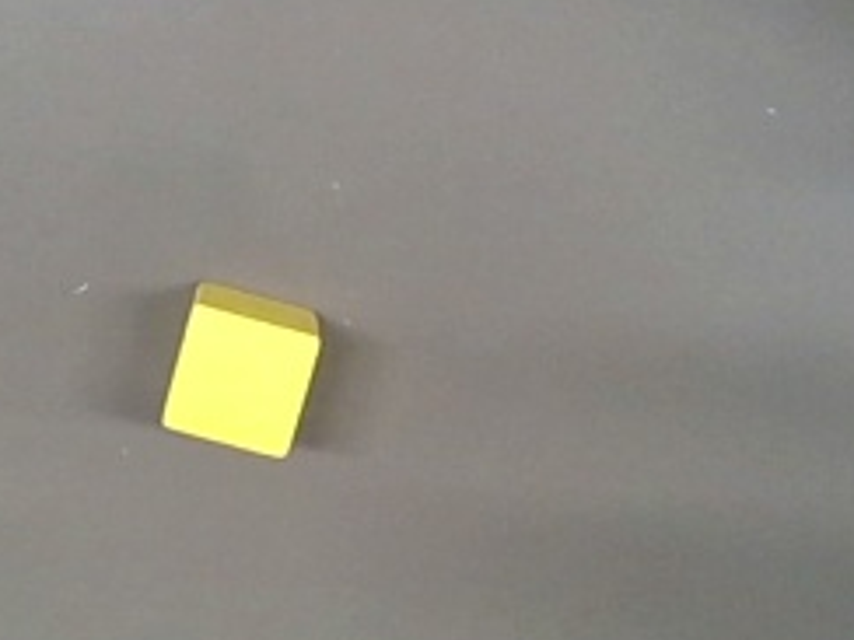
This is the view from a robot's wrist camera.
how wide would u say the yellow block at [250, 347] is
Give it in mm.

50 millimeters

